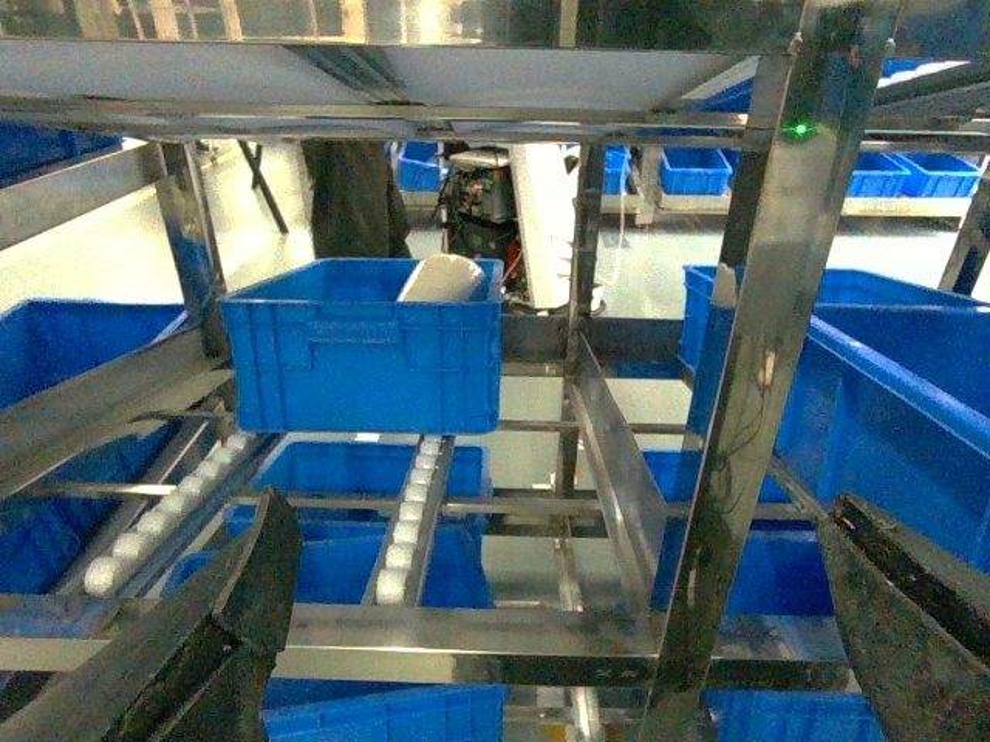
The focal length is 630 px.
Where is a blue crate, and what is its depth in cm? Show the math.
Location: (331, 356)
Endpoints: (232, 344), (499, 347)
Apparent size = sqrt((499 - 232)^2 + (347 - 344)^2) = 267 px
True size: about 30.6 cm
Depth = focal length * true size / apparent size = 630 * 30.6 / 267 = 72.2 cm
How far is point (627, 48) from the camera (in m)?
0.244
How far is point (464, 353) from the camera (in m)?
0.714
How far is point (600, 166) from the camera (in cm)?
96.6
